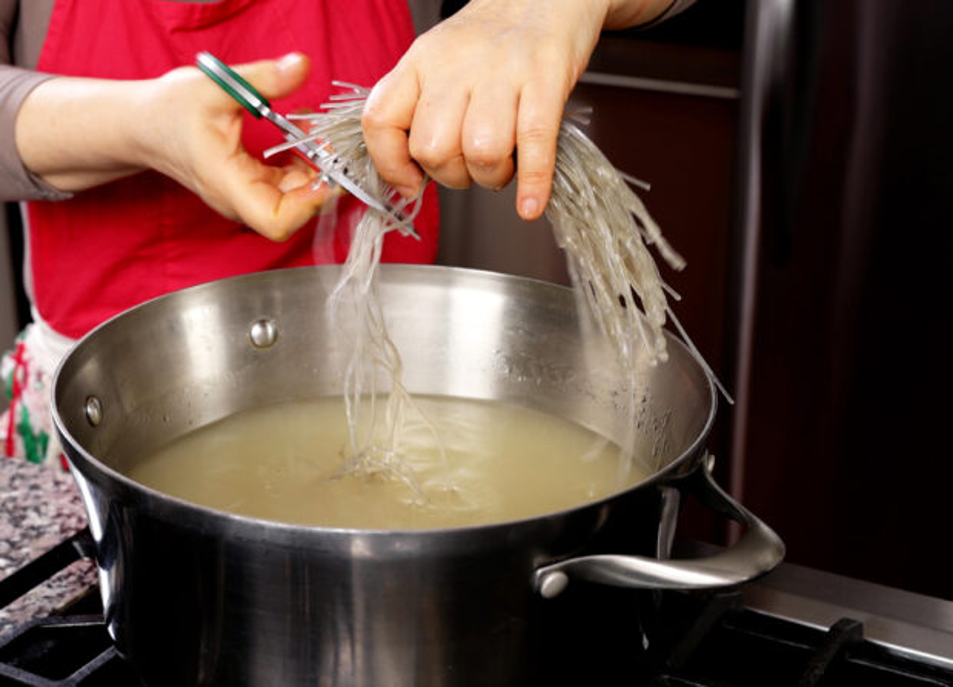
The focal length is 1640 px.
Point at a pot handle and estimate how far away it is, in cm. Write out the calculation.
Pixel: (684, 570)
Endpoints: (537, 586), (770, 531)
Size in pixels = √((770 - 537)² + (586 - 531)²) = 239 px
True size ≈ 9.7 cm
Distance from the camera = focal length · true size / size in pixels = 1640 · 9.7 / 239 = 66.6 cm
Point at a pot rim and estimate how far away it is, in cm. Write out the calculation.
Pixel: (295, 532)
Endpoints: (69, 458), (706, 440)
Size in pixels = √((706 - 69)² + (458 - 440)²) = 637 px
True size ≈ 25.1 cm
Distance from the camera = focal length · true size / size in pixels = 1640 · 25.1 / 637 = 64.6 cm
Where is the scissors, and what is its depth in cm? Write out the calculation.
Pixel: (292, 134)
Endpoints: (199, 54), (418, 240)
Size in pixels = √((418 - 199)² + (240 - 54)²) = 287 px
True size ≈ 14.8 cm
Distance from the camera = focal length · true size / size in pixels = 1640 · 14.8 / 287 = 84.6 cm
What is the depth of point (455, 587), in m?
0.646
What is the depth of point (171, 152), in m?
0.910
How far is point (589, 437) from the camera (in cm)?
91.2
